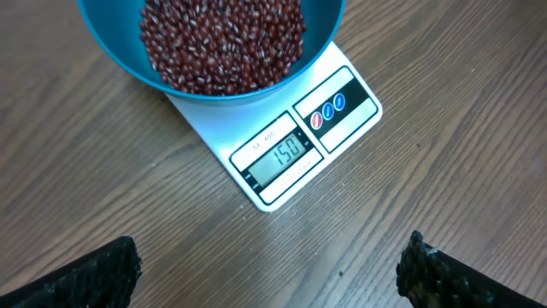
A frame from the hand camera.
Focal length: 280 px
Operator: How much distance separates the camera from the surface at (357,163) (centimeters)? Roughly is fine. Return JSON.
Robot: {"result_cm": 27}
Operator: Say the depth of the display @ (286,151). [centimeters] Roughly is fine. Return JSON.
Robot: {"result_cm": 25}
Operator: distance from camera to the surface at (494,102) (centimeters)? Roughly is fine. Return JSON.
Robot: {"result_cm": 30}
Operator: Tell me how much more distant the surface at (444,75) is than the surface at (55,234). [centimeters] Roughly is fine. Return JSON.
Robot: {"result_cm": 6}
